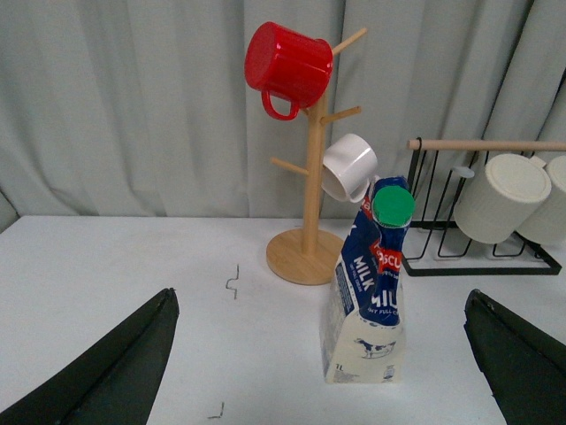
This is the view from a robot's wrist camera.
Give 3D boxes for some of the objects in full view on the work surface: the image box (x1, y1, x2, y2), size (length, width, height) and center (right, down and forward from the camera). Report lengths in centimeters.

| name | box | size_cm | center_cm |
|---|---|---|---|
| milk carton | [320, 177, 414, 383] | [9.9, 6.3, 20.9] | [6.9, 7.4, 32.3] |

